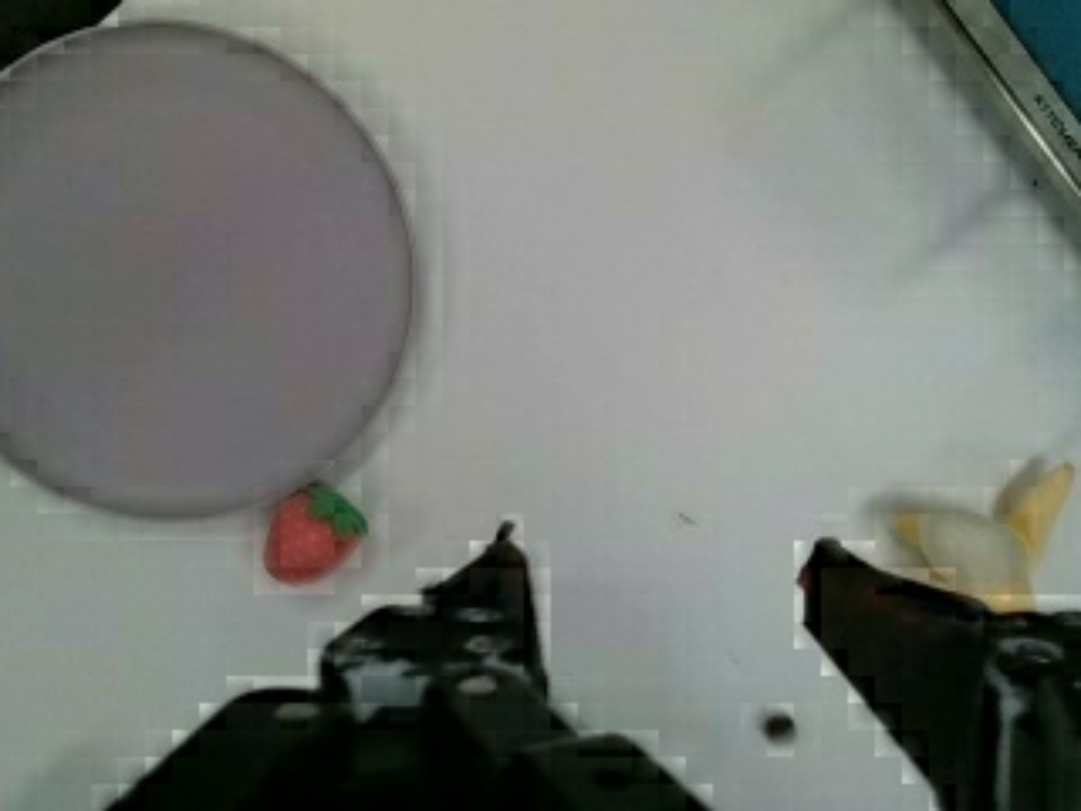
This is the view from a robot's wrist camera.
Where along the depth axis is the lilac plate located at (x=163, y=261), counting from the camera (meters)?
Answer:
0.503 meters
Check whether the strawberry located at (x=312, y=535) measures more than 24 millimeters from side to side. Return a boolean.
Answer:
True
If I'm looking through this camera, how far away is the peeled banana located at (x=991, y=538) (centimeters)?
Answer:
52.2 centimeters
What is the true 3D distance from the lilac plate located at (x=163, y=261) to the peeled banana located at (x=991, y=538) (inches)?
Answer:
16.9 inches
